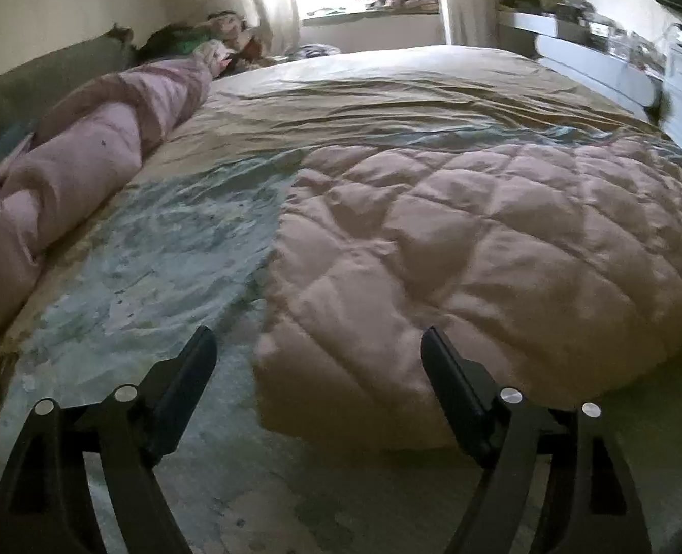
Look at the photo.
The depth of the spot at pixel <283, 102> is 0.781m.
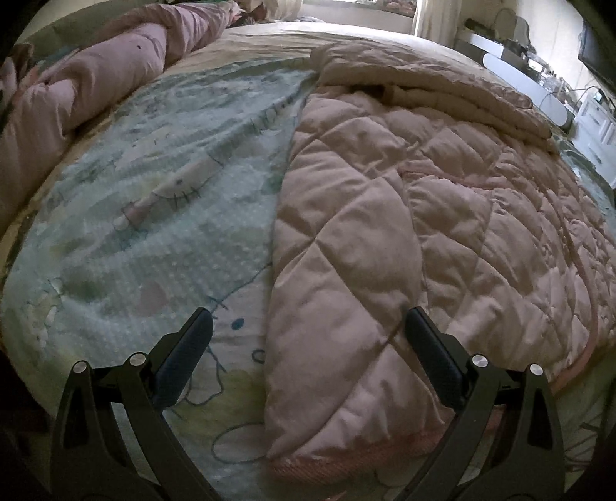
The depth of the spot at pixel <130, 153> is 0.242m.
